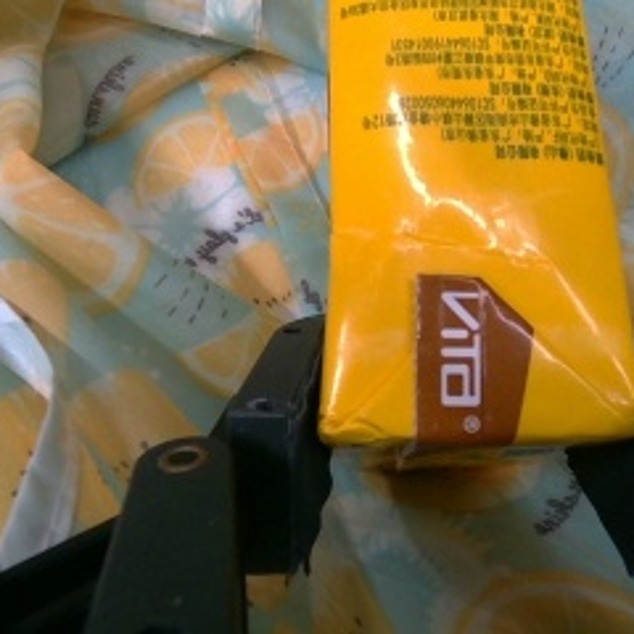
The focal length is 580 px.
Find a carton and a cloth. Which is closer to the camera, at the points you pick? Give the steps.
Carton: at (468, 265), depth ≈ 7.4 cm
Cloth: at (33, 265), depth ≈ 9.6 cm
Depths: 7.4 < 9.6
Closer: carton
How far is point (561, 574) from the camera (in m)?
0.11
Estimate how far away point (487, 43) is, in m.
0.08
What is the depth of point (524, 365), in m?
0.07
